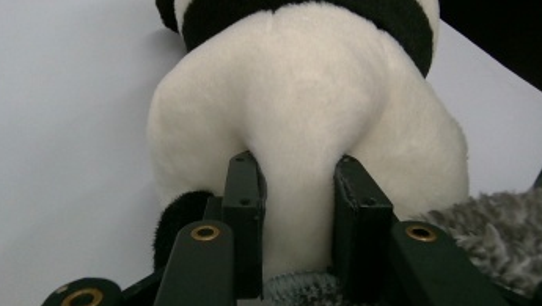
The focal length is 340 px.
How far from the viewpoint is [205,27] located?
0.142 m

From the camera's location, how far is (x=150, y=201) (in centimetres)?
17.2

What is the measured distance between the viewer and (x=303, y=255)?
9.0 centimetres

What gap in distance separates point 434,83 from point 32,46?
34.1 cm

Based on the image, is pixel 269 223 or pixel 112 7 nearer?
pixel 269 223

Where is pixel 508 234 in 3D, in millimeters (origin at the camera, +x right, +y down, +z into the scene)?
(67, 23, 96)

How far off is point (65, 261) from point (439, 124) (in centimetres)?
15.5

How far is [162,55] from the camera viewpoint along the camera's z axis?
233 mm

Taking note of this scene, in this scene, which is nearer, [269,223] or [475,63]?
[269,223]

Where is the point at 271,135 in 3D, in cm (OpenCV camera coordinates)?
(0.0, -0.4, 9.0)

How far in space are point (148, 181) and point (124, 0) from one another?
0.500ft

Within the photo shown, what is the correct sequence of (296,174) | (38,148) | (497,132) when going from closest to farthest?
1. (296,174)
2. (38,148)
3. (497,132)

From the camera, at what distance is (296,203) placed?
0.088 m

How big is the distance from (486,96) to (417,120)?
0.343 metres

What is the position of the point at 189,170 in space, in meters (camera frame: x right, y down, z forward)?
(-0.027, 0.006, 0.111)

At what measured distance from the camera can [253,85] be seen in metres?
0.111

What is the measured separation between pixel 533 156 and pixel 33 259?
1.362ft

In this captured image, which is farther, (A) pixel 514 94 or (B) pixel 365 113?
(A) pixel 514 94

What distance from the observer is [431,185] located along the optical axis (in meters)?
0.096

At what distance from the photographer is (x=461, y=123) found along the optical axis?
0.326 m

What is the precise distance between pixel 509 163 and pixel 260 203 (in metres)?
0.327

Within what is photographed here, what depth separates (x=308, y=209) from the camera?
0.289ft

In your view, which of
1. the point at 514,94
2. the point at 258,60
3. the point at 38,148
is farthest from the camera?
the point at 514,94
